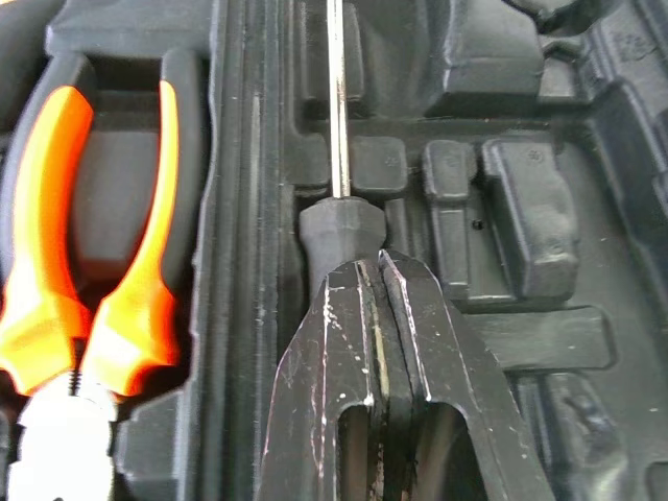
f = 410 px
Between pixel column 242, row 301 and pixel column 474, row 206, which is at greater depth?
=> It would be pixel column 474, row 206.
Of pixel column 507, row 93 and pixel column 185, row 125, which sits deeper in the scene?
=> Farther: pixel column 507, row 93
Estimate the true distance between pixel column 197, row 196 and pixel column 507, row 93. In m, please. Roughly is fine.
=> Straight line: 0.11 meters.
